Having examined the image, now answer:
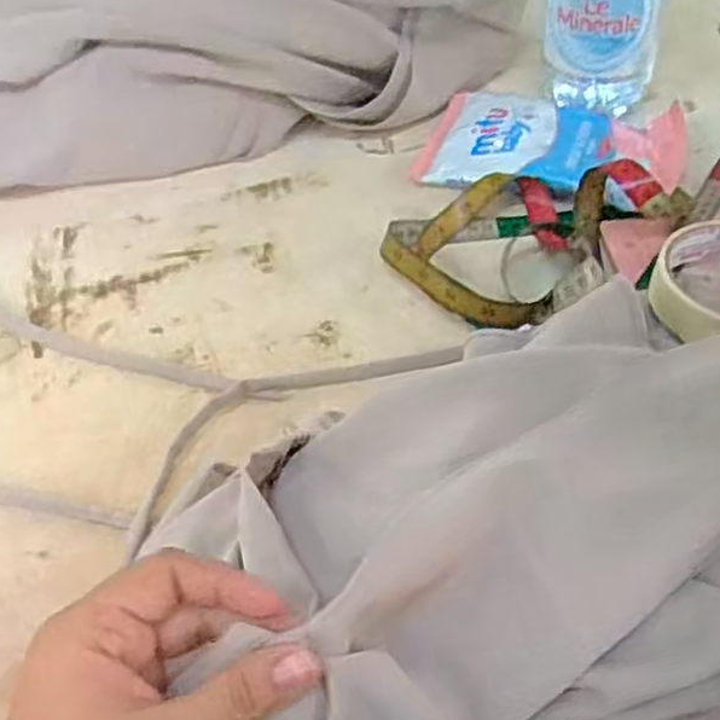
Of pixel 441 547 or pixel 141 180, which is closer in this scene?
pixel 441 547

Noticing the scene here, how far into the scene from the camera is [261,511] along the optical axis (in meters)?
0.350

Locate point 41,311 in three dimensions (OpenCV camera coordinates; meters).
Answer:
(-0.205, -0.030, 0.546)

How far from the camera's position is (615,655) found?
0.305 meters

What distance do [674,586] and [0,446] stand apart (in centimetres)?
36.7

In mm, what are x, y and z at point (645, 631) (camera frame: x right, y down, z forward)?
(111, 105, 311)

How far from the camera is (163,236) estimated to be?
584 millimetres

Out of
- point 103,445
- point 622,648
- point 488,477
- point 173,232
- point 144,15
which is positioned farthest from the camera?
point 144,15

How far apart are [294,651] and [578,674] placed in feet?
0.384

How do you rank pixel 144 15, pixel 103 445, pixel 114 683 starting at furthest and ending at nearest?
pixel 144 15
pixel 103 445
pixel 114 683

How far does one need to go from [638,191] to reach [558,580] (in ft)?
0.903

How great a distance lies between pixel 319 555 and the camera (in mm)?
338

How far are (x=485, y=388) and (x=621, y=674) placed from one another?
0.140 meters

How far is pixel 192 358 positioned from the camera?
0.507 metres

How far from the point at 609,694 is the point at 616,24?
1.480 feet

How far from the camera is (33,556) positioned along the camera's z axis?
42.3cm

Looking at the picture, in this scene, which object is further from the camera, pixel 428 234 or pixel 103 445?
pixel 428 234

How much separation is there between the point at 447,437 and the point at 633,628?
0.113 m

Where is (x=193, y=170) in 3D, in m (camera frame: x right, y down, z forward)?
(-0.121, -0.137, 0.621)

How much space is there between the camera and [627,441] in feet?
1.164

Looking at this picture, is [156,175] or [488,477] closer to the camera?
[488,477]

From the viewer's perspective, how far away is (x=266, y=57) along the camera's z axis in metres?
0.612

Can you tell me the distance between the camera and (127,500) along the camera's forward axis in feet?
1.446
